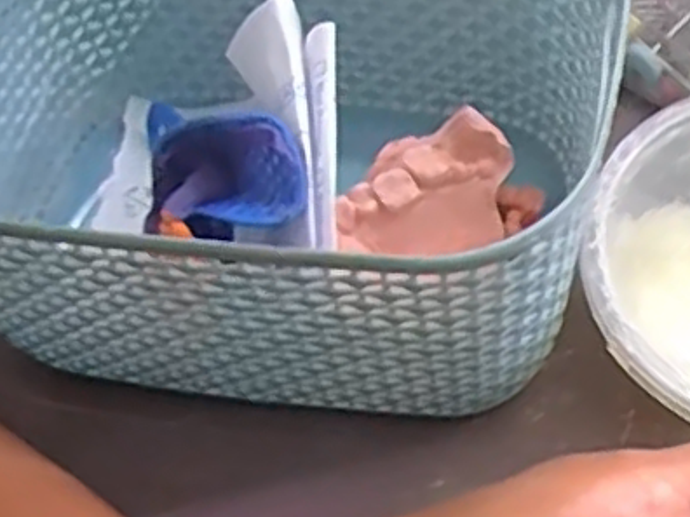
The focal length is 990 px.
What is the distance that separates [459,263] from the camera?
184 millimetres

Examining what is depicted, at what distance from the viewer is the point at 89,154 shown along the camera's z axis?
12.59 inches

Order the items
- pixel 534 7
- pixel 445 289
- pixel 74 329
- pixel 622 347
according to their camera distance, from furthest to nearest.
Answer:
pixel 534 7 > pixel 74 329 > pixel 622 347 > pixel 445 289

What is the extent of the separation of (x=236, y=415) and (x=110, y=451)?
36 mm

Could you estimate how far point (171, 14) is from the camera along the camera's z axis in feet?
1.000

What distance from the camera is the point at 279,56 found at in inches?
9.96

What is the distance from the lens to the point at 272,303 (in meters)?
0.208

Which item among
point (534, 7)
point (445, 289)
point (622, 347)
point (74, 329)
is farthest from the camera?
point (534, 7)

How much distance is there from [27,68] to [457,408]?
0.155 metres

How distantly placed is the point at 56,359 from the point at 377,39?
0.414 ft

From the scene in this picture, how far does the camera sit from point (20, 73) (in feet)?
0.953

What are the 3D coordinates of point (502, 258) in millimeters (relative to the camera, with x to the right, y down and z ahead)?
(30, 0, 186)

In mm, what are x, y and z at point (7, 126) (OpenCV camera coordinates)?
(-92, -36, 289)

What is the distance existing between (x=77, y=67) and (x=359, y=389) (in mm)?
139

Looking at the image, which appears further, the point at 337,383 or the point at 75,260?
the point at 337,383

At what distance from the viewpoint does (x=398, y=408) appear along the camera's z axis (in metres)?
0.244

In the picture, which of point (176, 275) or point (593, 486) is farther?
point (176, 275)

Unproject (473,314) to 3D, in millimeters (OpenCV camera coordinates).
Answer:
(26, 11, 202)

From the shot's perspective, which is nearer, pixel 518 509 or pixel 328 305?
pixel 518 509

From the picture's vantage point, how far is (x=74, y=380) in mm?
272

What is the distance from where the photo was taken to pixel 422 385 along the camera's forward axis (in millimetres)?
230

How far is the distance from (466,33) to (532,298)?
0.104 m

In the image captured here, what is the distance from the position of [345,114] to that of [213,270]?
0.128 metres
